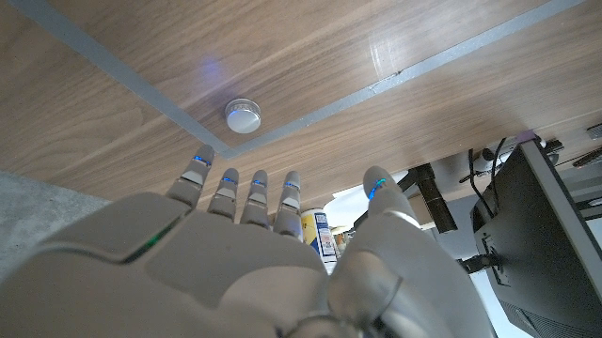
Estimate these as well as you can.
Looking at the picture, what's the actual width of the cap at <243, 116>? About 37mm
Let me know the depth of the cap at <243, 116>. About 225mm
